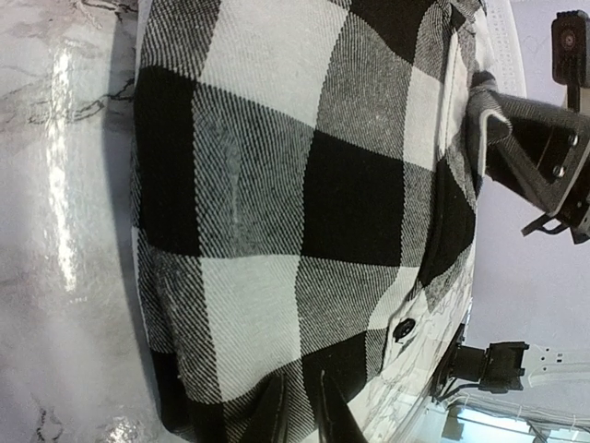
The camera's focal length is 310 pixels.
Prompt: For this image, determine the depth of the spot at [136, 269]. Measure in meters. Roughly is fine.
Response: 0.07 m.

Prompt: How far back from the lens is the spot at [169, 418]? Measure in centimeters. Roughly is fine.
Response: 8 cm.

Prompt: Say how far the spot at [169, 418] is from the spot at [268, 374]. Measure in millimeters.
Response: 38 mm.

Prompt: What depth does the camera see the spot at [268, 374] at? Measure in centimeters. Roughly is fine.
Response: 9 cm.

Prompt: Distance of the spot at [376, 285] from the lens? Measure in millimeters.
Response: 115 mm.

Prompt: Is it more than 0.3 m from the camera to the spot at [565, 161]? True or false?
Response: False.

